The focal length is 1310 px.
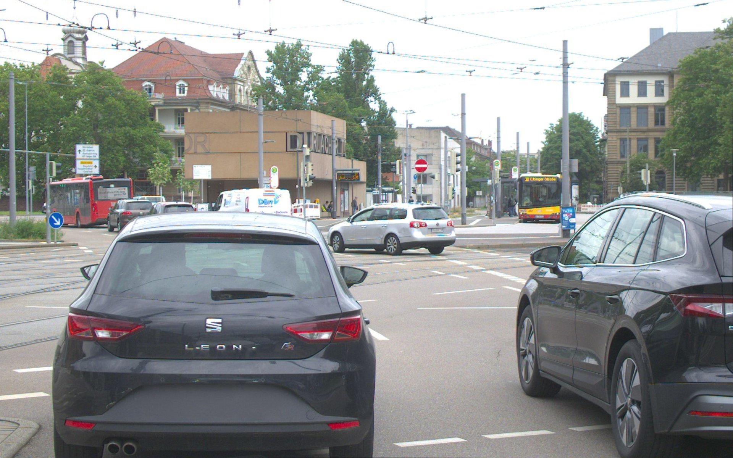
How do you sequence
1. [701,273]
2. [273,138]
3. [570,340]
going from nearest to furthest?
[701,273], [570,340], [273,138]

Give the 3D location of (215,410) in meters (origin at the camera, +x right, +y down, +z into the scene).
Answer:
(-0.71, 0.89, 6.27)

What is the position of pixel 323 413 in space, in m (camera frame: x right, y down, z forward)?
(-0.20, 0.91, 6.33)

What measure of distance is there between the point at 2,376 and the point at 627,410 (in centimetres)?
604

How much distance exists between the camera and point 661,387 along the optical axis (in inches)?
288

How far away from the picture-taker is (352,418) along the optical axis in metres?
6.37

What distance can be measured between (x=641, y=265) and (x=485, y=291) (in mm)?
13297

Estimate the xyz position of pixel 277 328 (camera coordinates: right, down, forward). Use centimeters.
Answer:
(-42, 50, 639)

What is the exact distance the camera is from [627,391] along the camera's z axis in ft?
25.8

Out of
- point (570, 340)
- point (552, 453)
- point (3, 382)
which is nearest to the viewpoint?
point (552, 453)

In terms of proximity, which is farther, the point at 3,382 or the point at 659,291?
the point at 3,382

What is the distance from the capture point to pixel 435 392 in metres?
10.7

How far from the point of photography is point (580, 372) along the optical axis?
29.3ft

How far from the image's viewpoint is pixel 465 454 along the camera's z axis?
8.01 metres

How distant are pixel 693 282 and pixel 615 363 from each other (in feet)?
3.97

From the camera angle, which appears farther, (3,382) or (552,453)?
(3,382)

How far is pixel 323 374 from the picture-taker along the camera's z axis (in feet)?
20.8

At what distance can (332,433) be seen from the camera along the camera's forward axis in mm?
6316

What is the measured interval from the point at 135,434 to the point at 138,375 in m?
0.29

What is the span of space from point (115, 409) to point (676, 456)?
9.70ft

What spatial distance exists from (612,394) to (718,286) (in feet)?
4.94

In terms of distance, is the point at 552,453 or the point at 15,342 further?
the point at 15,342

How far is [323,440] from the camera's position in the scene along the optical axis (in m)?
6.34
